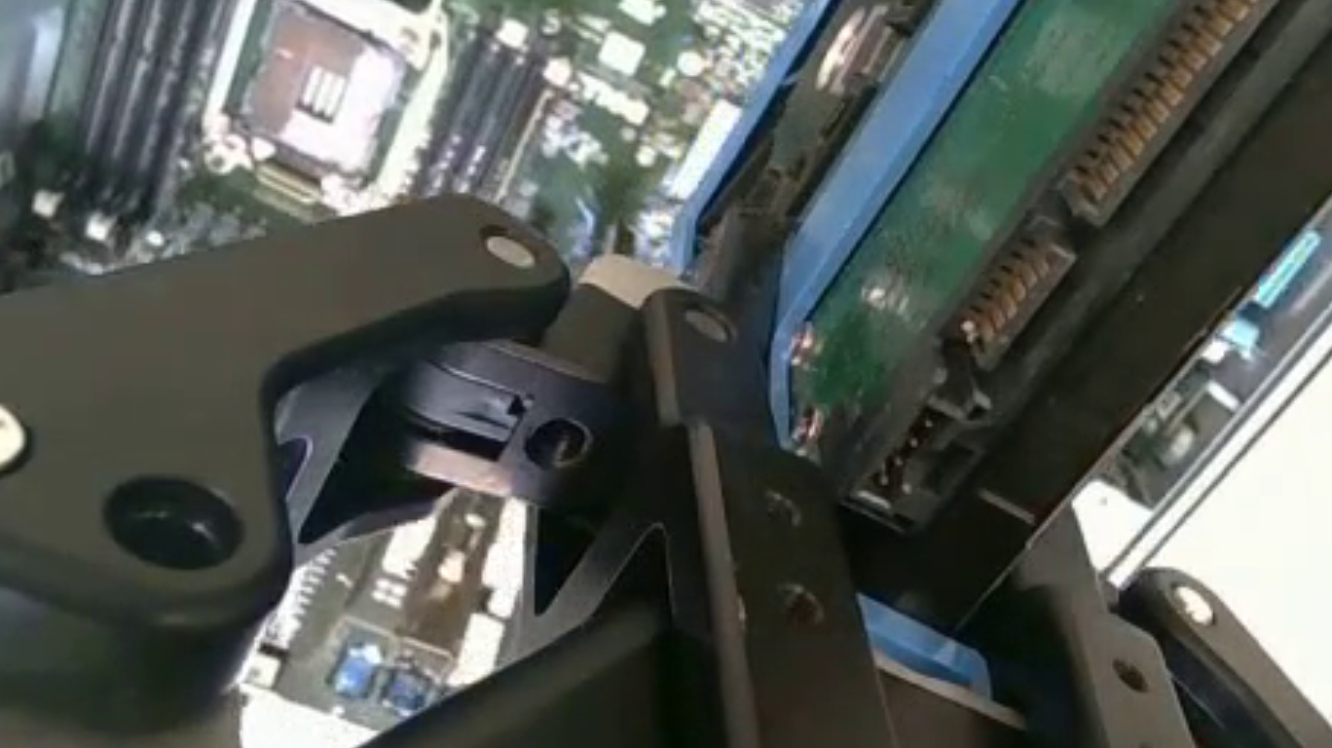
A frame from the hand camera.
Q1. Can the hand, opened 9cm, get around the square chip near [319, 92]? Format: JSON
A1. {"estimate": true}

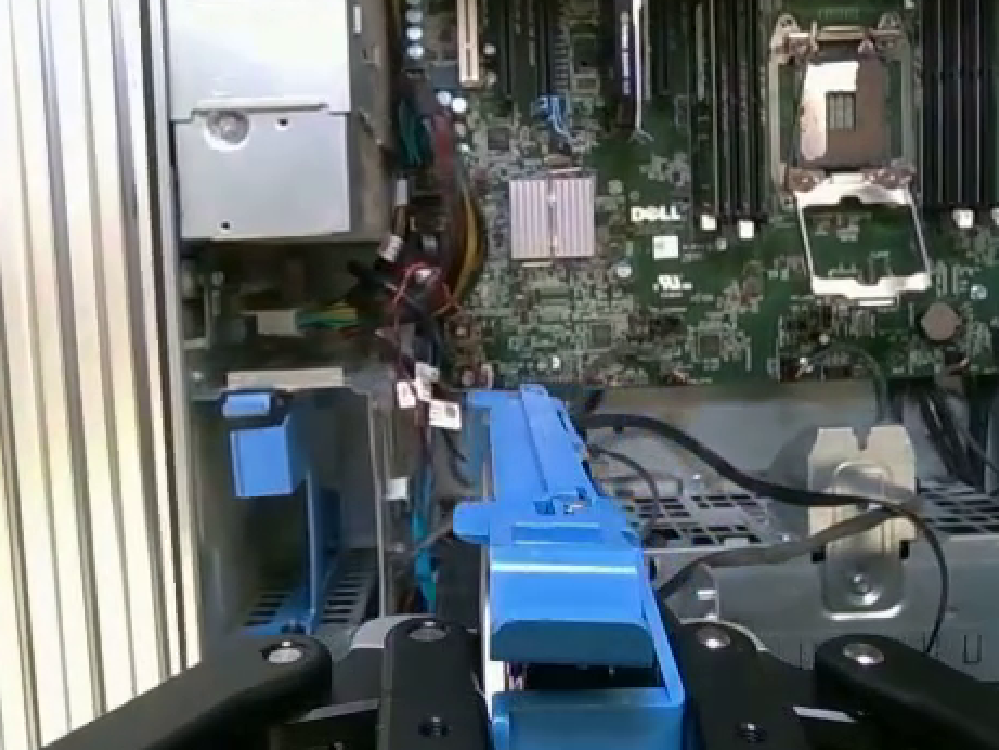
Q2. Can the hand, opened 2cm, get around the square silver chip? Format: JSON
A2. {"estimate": false}

